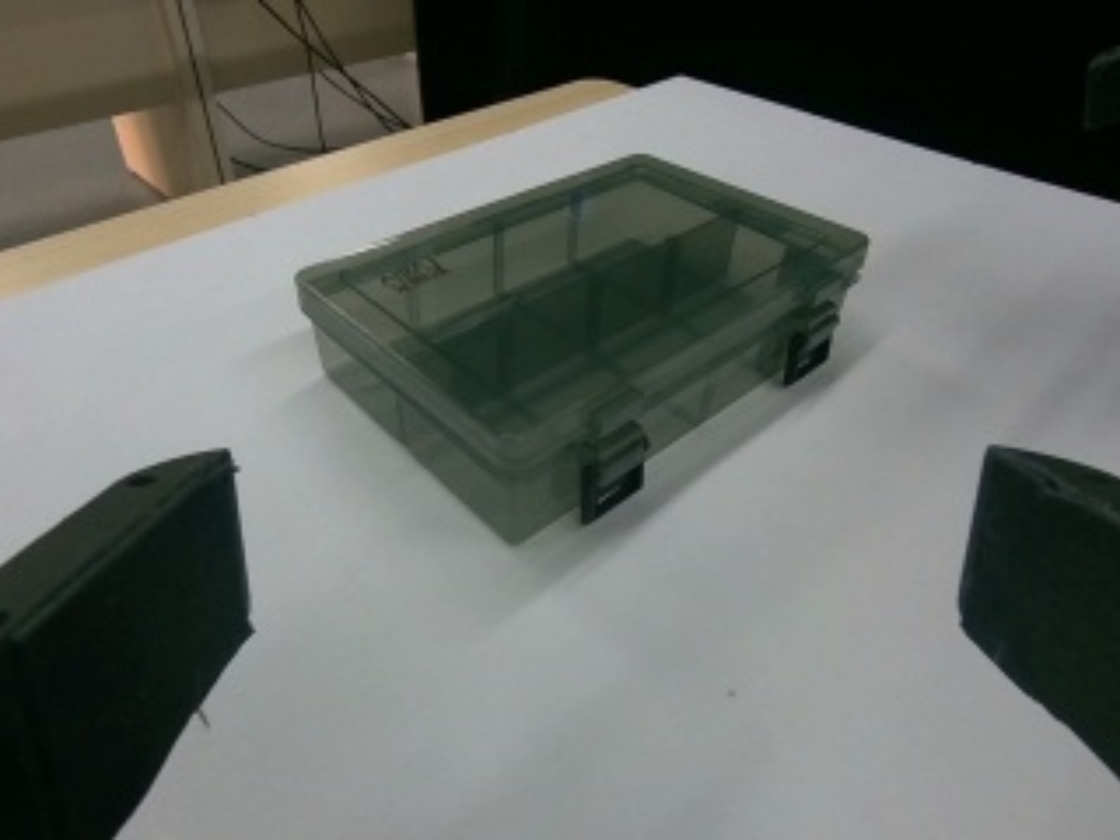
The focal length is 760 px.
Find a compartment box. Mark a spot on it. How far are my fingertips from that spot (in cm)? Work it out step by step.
Where the fingertips would meet: pixel (606, 470), depth ≈ 11.4 cm
Compartment box: pixel (544, 330), depth ≈ 30.5 cm
Ahead = object depth − fingertip depth = 30.5 − 11.4 = 19.1 cm
Right of the fingertips ≈ -0.9 cm
Down from the fingertips ≈ -4.3 cm
Straight-line distance = √(ahead² + right² + down²) = √(19.1² + (-0.9)² + (-4.3)²) = 19.6 cm
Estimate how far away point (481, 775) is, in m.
0.196
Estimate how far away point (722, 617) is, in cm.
23.5
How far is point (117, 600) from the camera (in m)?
0.068
